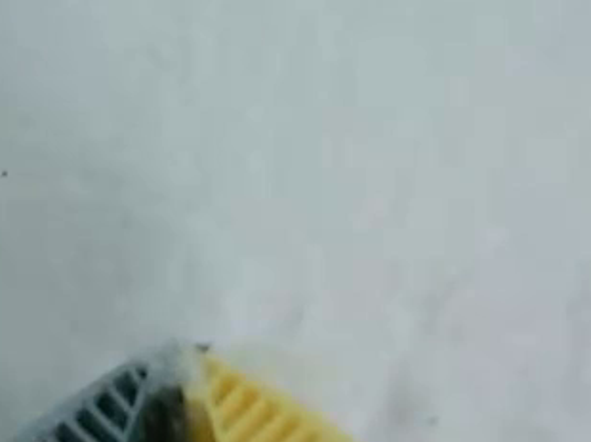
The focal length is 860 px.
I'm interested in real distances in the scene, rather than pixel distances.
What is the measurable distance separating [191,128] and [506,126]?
63 millimetres

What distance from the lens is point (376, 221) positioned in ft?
0.56

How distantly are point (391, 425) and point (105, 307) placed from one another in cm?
5.8

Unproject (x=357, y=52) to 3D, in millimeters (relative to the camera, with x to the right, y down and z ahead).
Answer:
(13, -35, 176)

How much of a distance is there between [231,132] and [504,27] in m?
0.06

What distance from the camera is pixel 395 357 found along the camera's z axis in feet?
0.54

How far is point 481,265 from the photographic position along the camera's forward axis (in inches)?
6.68

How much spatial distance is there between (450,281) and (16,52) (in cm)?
9.7

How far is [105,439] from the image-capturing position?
0.362 ft

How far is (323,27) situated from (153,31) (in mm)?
35

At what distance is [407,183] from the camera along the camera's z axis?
0.563ft

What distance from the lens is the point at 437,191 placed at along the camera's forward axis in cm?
17.2

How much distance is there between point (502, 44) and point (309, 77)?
1.59 inches

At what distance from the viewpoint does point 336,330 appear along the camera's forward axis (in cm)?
16.4

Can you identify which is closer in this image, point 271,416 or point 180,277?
point 271,416

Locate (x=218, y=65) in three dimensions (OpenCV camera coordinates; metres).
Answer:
(-0.016, -0.032, 0.173)

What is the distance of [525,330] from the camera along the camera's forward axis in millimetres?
168

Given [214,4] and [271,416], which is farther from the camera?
[214,4]

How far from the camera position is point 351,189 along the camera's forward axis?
6.70 inches

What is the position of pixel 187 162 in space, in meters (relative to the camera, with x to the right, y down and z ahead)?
(-0.021, -0.011, 0.168)
